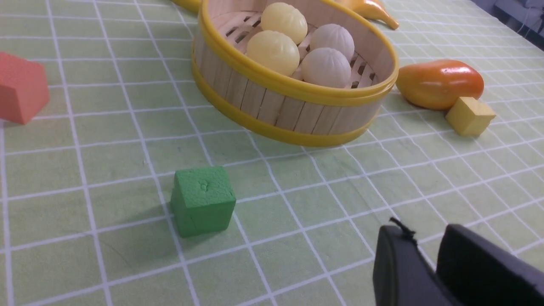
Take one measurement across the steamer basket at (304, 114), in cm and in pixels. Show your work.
Real size: about 21.6 cm
Edges: (193, 73), (397, 73)
Apparent size = 397 - 193 = 204 px
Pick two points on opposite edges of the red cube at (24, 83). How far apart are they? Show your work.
Real size: about 5.0 cm
Edges: (24, 59), (24, 124)
Apparent size = 124 - 59 = 65 px
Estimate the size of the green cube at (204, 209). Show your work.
Real size: about 4.7 cm
Edges: (197, 168), (209, 232)
Apparent size = sqrt((209 - 197)^2 + (232 - 168)^2) = 65 px
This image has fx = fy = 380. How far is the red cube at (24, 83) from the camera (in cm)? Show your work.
Distance from the camera = focal length * real size / apparent size = 380 * 5.0 / 65 = 29.2 cm
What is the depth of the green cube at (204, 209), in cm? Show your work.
Distance from the camera = focal length * real size / apparent size = 380 * 4.7 / 65 = 27.5 cm
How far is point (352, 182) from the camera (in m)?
0.363
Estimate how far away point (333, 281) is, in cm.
28.1
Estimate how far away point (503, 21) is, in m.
1.235
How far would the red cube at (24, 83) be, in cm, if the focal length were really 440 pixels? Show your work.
Distance from the camera = focal length * real size / apparent size = 440 * 5.0 / 65 = 33.8 cm
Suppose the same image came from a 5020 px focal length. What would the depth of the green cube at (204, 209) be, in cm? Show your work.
Distance from the camera = focal length * real size / apparent size = 5020 * 4.7 / 65 = 363.0 cm
